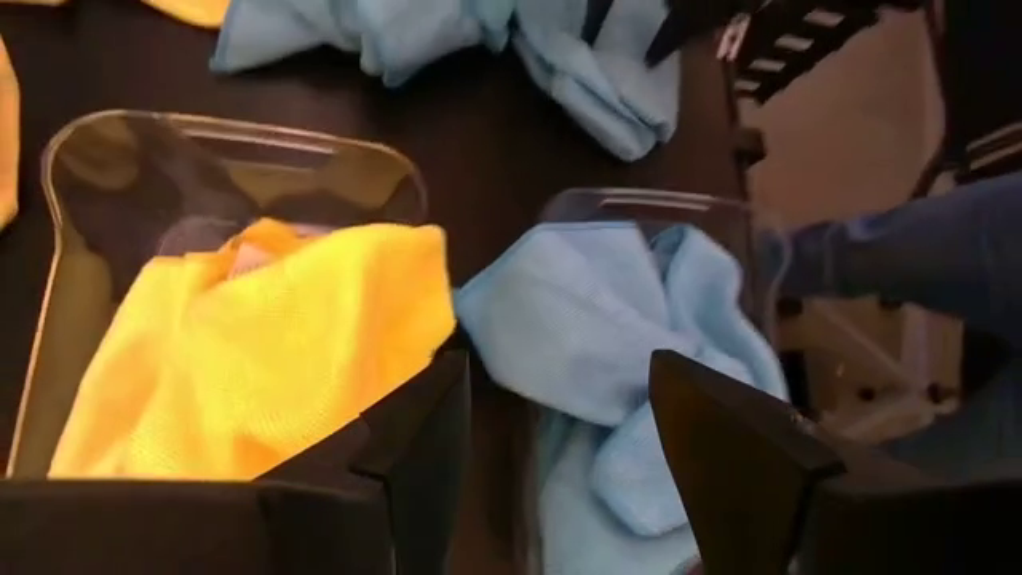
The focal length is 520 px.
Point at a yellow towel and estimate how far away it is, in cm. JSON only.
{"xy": [272, 329], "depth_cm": 21.4}
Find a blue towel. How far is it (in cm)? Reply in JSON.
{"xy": [591, 297], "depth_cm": 26.9}
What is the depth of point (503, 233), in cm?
39.6
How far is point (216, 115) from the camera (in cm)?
35.5
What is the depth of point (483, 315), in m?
0.28
